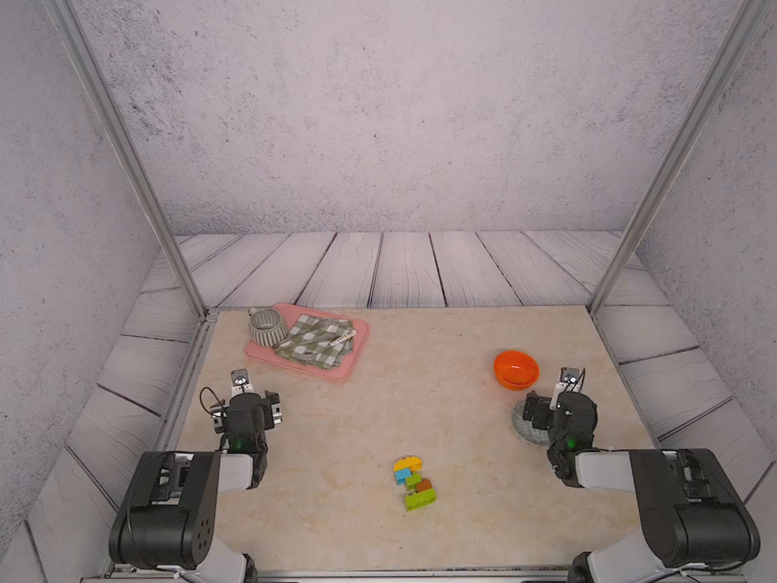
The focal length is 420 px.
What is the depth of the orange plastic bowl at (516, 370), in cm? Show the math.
Actual size: about 10.7 cm
Edge pixels: (516, 350), (516, 391)
Apparent size = 391 - 350 = 41 px
Distance from the camera = focal length * actual size / apparent size = 420 * 10.7 / 41 = 109.6 cm
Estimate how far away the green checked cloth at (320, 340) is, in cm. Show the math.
Actual size: about 17.9 cm
Edge pixels: (290, 330), (351, 349)
Apparent size = sqrt((351 - 290)^2 + (349 - 330)^2) = 64 px
Distance from the camera = focal length * actual size / apparent size = 420 * 17.9 / 64 = 117.5 cm
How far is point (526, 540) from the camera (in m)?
0.824
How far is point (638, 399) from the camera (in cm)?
107.9
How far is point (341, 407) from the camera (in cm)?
102.4
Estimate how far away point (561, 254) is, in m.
1.139
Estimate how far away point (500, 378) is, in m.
1.044
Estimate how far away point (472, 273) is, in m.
1.177
